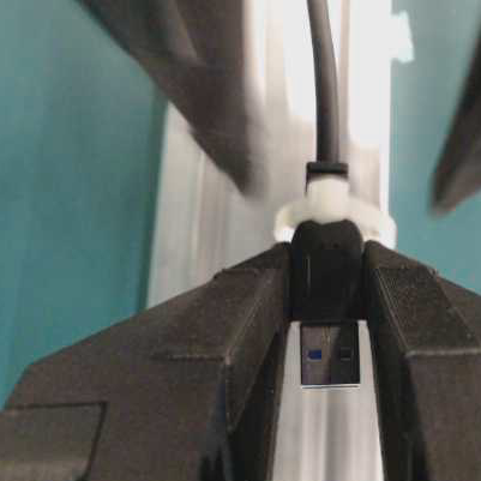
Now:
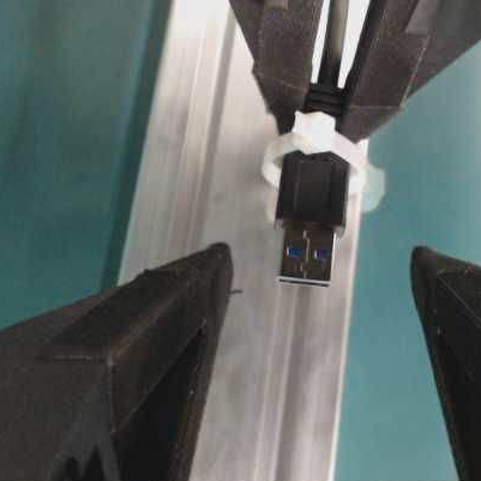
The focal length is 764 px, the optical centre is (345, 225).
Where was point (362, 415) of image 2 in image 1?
out of view
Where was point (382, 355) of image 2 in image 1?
out of view
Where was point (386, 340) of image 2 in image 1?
out of view
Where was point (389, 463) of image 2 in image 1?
out of view
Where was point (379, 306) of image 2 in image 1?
out of view
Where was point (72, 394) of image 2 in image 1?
on the gripper
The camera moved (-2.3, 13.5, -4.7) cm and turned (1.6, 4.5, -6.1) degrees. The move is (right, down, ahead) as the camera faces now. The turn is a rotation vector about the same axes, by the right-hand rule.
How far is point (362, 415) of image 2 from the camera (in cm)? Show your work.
In image 1: out of view, so can't triangulate
Estimated depth ≈ 21.5 cm
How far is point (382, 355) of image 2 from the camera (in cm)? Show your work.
In image 1: out of view, so can't triangulate
Estimated depth ≈ 22.0 cm
